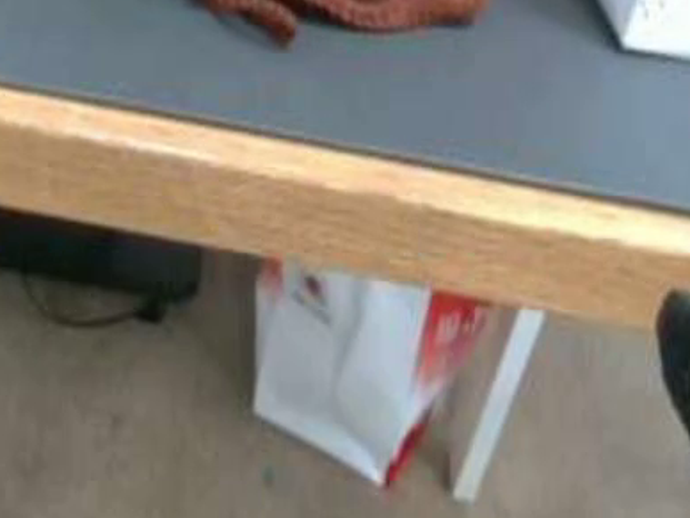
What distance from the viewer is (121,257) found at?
1203 mm

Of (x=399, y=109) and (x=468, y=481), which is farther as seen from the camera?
(x=468, y=481)

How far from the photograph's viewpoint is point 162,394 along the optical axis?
1.140 metres

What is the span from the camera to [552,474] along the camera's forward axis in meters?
1.209

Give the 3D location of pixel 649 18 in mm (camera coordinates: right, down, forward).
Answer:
(95, -57, 292)

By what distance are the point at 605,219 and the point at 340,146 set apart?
71 millimetres

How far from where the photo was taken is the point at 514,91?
0.269 meters

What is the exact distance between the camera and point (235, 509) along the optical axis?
42.20 inches

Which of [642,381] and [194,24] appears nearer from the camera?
[194,24]

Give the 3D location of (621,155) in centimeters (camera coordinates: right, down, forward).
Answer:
(7.6, -2.2, 25.7)

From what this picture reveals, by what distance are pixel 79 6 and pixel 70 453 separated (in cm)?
89.3

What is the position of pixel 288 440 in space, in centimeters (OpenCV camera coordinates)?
(-7.9, 18.1, 114.8)

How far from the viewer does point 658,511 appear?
3.992ft

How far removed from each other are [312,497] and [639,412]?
0.502 m

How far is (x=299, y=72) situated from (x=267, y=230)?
40 millimetres

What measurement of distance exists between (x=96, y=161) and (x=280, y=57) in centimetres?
6.2

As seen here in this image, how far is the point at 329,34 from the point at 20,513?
2.888 feet

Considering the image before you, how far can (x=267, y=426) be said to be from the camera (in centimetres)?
115.0

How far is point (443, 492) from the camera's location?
1157mm

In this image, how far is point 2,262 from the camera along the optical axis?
119.1 centimetres

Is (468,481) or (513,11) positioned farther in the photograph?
(468,481)
